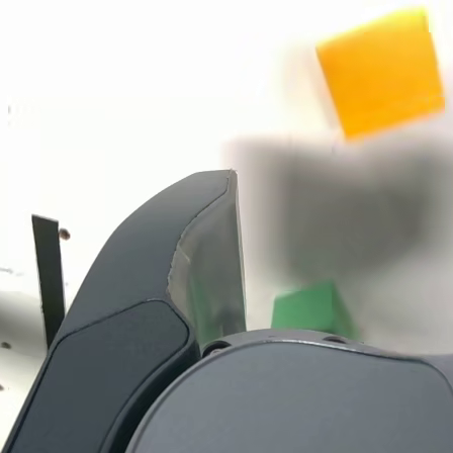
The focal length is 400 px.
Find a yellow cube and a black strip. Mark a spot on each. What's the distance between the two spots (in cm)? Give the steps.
Yellow cube: at (379, 68), depth ≈ 15.2 cm
Black strip: at (44, 228), depth ≈ 27.2 cm
Gap in the image plane ≈ 19.8 cm
Depth gap = 27.2 − 15.2 = 12.0 cm
Distance = √(gap in the image plane² + depth gap²) = √(19.8² + 12.0²) = 23.2 cm
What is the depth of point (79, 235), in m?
0.269
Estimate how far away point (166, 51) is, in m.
0.201
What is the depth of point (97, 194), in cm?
25.1
